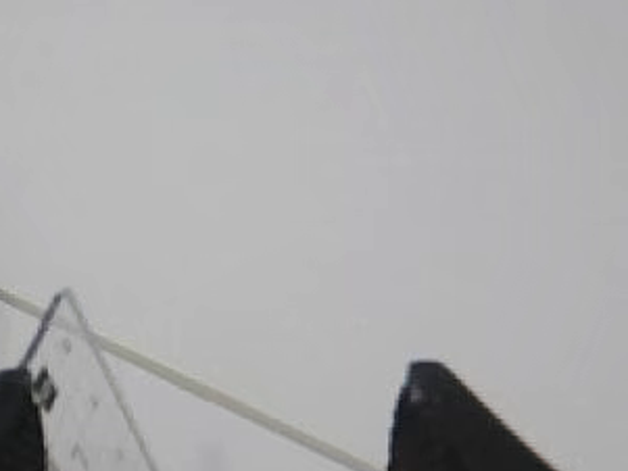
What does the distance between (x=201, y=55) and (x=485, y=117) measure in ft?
0.463

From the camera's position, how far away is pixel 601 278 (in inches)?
15.21

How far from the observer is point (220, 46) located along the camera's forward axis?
50.9cm

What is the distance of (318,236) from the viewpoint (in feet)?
1.303

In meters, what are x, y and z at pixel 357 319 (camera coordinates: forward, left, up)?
(0.363, -0.015, -0.029)

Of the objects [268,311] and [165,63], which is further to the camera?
[165,63]

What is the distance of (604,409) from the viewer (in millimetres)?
338

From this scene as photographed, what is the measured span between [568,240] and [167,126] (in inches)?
6.91

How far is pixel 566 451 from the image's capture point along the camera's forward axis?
32.4 centimetres

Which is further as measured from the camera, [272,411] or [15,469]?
[272,411]

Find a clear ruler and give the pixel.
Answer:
(99, 457)

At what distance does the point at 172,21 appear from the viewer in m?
0.526

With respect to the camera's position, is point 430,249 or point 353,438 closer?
point 353,438

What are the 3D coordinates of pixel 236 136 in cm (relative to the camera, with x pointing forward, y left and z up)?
(44.8, 3.4, 4.4)

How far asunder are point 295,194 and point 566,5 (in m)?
0.227

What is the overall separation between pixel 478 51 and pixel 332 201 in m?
0.147

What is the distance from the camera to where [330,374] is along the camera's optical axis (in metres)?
0.343

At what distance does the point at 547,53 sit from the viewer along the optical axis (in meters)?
0.516
